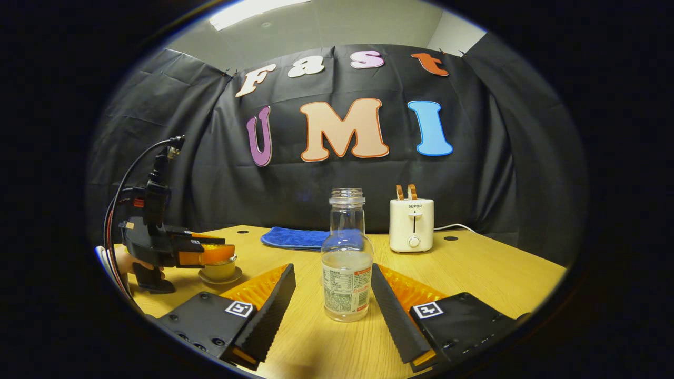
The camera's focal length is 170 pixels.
Q: Determine whether the toaster is positioned at a distance of less than 200 mm from the camera. Write 1 for yes and 0 for no. Write missing for anything that's not in the picture.
A: 0
